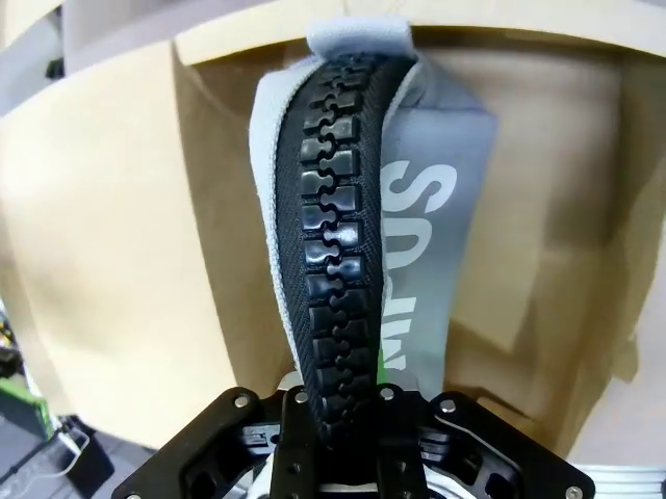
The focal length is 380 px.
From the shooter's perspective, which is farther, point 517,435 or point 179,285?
point 179,285

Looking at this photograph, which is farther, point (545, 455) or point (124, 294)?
point (124, 294)

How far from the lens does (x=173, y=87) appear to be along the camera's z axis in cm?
13.2

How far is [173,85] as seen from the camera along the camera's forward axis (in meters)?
0.131

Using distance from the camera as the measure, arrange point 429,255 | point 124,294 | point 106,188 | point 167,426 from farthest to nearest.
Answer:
point 167,426 → point 124,294 → point 106,188 → point 429,255

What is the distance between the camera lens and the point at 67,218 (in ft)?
0.568

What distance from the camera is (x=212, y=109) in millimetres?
154

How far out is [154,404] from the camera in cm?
21.8

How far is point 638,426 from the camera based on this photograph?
0.192 metres

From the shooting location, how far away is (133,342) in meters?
0.197

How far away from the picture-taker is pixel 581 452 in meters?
0.221

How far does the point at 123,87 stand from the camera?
0.135 metres

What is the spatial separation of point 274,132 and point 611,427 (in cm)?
28.9

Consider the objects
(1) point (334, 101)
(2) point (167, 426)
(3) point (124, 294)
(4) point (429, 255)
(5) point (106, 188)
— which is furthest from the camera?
(2) point (167, 426)

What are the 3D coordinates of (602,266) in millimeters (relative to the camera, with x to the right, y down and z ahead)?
(144, 5, 169)

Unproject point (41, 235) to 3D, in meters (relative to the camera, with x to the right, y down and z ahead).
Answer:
(-0.180, -0.014, 0.185)

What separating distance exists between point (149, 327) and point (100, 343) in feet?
0.175

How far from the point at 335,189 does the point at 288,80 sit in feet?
0.107

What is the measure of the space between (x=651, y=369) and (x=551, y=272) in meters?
0.108

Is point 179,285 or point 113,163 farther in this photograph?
point 179,285

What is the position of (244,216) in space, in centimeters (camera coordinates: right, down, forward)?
(-4.5, -2.1, 18.7)

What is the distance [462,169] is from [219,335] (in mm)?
136

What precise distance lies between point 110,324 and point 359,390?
0.579ft
